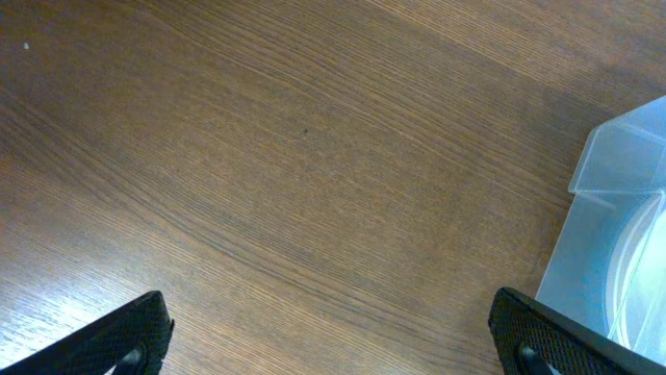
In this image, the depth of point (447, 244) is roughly 30 cm.
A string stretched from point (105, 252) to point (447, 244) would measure 31 cm.
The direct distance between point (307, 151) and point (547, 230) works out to 23 cm.
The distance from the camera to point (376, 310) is 30 cm.
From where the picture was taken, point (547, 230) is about 30 cm away.
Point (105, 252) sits 31 cm from the camera.
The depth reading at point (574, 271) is 30 cm.
